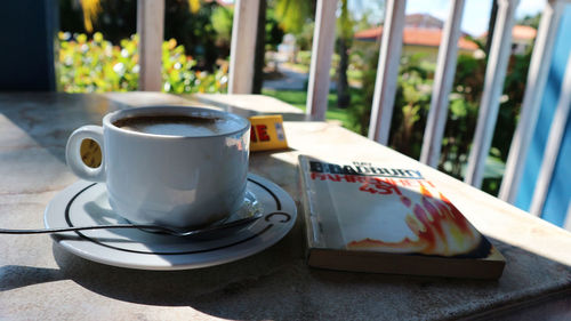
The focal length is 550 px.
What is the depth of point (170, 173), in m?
0.29
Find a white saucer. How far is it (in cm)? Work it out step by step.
Pixel: (162, 245)
Edge pixels: (46, 226), (290, 229)
Size in the image = sqrt((290 - 46)**2 + (229 - 226)**2) = 244 px
Real size ~ 13.0 cm
Distance = focal length * real size / size in the image = 550 * 13.0 / 244 = 29.3 cm
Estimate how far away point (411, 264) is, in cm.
29.3
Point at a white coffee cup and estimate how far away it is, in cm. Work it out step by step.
Pixel: (169, 163)
Edge pixels: (66, 154), (247, 170)
Size in the image = sqrt((247 - 66)**2 + (170 - 154)**2) = 182 px
Real size ~ 9.8 cm
Distance = focal length * real size / size in the image = 550 * 9.8 / 182 = 29.6 cm
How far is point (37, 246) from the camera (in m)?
0.30
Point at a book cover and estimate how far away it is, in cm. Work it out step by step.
Pixel: (388, 222)
Edge pixels: (302, 190), (503, 263)
Size in the image = sqrt((503 - 302)**2 + (263 - 190)**2) = 214 px
Real size ~ 12.4 cm
Distance = focal length * real size / size in the image = 550 * 12.4 / 214 = 31.9 cm
